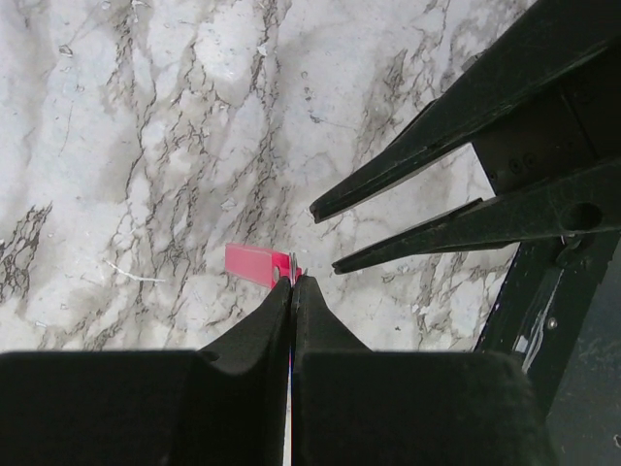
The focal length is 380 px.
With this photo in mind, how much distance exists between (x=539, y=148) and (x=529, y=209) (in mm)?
39

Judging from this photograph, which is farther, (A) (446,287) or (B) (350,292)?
(A) (446,287)

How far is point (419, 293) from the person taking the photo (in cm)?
35.0

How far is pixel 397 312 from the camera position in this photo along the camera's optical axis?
13.46 inches

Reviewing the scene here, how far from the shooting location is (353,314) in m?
0.327

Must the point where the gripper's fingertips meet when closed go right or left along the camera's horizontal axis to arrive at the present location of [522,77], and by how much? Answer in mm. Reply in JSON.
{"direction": "right", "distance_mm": 63}

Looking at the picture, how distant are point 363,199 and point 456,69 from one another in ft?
0.929

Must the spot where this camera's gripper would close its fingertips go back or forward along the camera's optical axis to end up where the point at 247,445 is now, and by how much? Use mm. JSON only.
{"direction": "back", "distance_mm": 93}

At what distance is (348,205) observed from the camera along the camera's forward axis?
142 millimetres

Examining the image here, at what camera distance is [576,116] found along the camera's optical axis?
4.58 inches

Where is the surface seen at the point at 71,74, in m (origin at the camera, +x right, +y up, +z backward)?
(-0.161, 0.109, -0.250)

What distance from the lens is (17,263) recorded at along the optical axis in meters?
0.243

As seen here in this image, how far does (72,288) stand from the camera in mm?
254

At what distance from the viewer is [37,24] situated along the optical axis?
9.56 inches

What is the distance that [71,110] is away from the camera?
25.1 centimetres

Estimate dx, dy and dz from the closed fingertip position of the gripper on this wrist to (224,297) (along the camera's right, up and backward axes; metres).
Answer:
(-0.061, -0.027, -0.140)

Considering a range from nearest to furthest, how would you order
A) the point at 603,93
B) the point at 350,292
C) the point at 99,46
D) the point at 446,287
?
the point at 603,93 < the point at 99,46 < the point at 350,292 < the point at 446,287

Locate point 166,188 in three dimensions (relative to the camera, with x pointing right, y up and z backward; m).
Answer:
(-0.106, 0.035, -0.273)

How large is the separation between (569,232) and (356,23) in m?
0.282

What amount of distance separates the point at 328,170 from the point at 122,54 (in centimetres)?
16.9

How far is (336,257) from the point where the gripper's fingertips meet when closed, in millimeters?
173

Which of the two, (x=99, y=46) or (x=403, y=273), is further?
(x=403, y=273)

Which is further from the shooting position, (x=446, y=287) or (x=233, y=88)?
(x=446, y=287)

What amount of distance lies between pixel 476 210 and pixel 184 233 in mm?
217

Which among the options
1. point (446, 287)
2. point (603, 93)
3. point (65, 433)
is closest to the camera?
point (65, 433)

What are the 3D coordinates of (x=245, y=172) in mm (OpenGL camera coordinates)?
(-52, 50, -292)

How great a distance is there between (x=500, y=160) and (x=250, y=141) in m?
0.191
